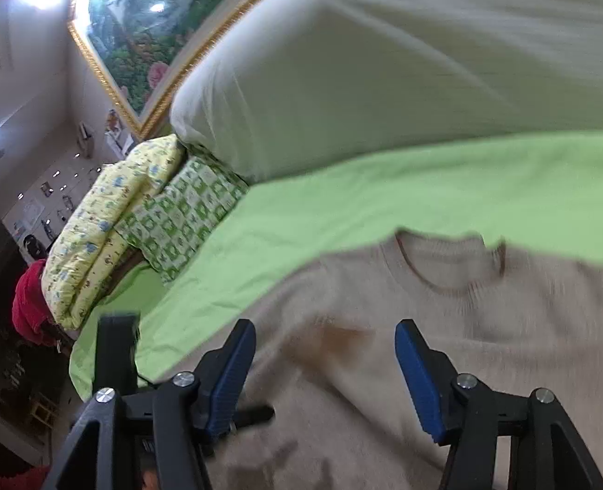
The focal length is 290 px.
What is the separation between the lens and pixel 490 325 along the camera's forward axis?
0.607ft

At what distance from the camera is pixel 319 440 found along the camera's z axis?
209 mm

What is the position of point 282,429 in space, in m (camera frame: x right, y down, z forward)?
(-0.022, 0.176, 0.234)

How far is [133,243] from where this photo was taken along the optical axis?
0.638m

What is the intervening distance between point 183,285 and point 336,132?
1.472 feet

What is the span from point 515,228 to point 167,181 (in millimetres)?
777

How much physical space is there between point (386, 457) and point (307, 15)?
1.606 ft

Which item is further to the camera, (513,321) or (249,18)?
(249,18)

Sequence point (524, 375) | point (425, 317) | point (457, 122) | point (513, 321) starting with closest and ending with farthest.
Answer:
point (524, 375), point (513, 321), point (425, 317), point (457, 122)

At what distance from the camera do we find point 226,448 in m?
0.235

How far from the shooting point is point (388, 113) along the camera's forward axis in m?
0.351

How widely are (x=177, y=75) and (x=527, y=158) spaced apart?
1034 mm

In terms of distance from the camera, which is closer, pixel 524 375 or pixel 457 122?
pixel 524 375

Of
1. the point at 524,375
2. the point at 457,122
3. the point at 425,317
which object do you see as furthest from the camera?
the point at 457,122

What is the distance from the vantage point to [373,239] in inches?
13.42

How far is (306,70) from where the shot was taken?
0.361 meters

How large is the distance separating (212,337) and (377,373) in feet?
0.833

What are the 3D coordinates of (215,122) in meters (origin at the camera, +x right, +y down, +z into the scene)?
(-0.189, -0.263, 0.556)

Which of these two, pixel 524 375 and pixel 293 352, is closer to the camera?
pixel 524 375

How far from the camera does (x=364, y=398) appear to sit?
21.6 cm

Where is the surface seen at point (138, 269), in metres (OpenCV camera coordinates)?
(-0.443, 0.062, 0.685)

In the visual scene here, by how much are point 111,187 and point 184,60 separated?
49.3 cm

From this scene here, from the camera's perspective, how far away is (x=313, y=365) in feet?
0.886
